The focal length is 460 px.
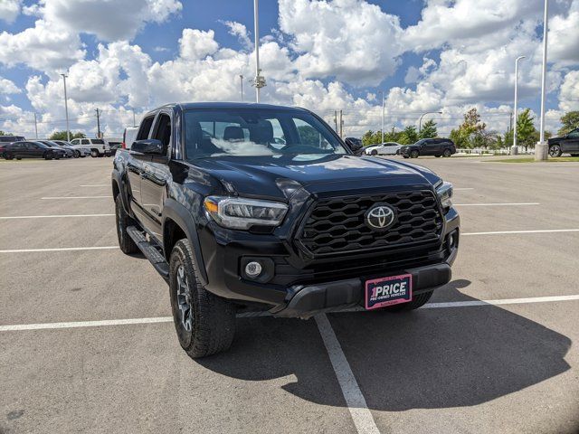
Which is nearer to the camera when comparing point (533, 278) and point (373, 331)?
point (373, 331)

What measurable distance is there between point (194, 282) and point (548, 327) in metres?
2.91

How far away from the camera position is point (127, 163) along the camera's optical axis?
5.80 m

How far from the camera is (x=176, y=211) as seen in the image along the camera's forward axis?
3.27 meters

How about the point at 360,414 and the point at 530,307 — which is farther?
the point at 530,307

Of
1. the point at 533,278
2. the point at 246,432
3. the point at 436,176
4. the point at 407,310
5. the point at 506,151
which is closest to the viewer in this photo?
the point at 246,432

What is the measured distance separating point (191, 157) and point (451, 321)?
2601 millimetres

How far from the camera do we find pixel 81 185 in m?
15.7

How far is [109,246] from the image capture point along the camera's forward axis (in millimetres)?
6844

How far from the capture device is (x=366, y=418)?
263 centimetres

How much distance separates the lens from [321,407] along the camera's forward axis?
2748 mm

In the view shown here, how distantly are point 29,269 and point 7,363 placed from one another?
104 inches

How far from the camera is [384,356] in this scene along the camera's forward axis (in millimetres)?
3363

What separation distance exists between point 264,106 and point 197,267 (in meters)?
2.23

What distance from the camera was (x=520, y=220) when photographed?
8.65 meters

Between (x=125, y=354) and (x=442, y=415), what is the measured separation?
221 cm

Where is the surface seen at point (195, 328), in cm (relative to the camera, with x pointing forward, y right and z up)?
(312, -63, -75)

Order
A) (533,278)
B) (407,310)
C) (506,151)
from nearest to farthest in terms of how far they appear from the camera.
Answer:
1. (407,310)
2. (533,278)
3. (506,151)

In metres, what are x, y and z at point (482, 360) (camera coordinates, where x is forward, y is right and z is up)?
(3.28, 1.37, -1.02)

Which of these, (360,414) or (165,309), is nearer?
(360,414)

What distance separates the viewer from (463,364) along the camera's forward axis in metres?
3.23

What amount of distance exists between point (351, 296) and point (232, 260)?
76 cm

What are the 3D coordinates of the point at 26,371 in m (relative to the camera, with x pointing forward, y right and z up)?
(3.16, -1.79, -1.05)
